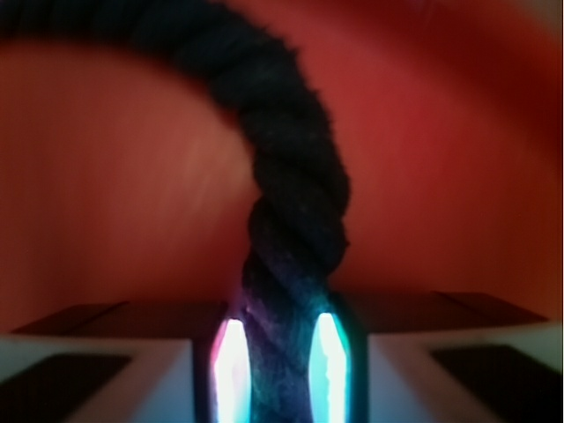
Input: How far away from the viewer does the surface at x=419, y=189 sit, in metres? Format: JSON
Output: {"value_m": 0.071}
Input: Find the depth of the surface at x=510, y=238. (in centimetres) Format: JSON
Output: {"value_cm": 7.4}
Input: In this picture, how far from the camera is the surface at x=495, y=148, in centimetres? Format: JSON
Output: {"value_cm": 7.3}
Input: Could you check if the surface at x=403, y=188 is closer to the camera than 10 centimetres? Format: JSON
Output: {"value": true}
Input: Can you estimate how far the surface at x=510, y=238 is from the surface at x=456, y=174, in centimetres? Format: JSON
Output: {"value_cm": 2.5}
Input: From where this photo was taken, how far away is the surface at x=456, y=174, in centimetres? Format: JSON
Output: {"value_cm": 7.2}
